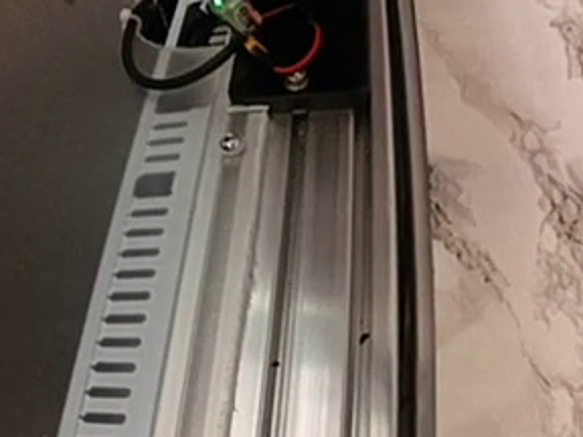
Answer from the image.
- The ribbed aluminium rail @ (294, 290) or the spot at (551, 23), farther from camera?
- the spot at (551, 23)
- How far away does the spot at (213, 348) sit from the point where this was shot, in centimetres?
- approximately 26.4 centimetres
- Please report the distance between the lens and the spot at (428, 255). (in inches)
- approximately 10.9 inches
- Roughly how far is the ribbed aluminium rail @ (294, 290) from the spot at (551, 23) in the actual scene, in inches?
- approximately 8.2 inches
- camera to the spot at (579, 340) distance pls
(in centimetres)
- approximately 24.2 centimetres
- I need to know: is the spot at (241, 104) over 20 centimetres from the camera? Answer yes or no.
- yes
